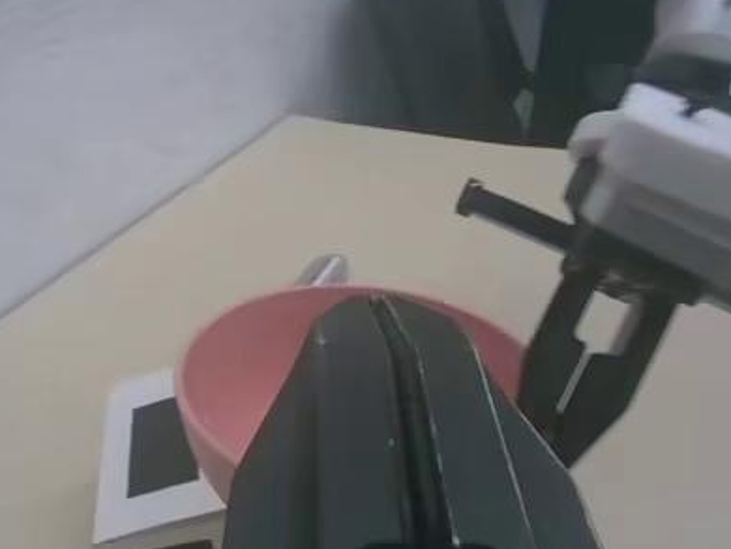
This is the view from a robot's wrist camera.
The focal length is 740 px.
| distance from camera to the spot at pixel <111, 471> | 37.6 cm |
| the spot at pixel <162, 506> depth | 34.7 cm |
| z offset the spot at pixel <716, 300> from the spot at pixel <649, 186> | 3.0 cm |
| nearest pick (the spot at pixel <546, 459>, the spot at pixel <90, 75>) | the spot at pixel <546, 459> |
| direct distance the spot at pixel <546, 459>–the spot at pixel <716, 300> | 17.9 cm |
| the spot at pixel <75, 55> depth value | 66.7 cm |
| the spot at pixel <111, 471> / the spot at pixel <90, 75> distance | 44.4 cm |
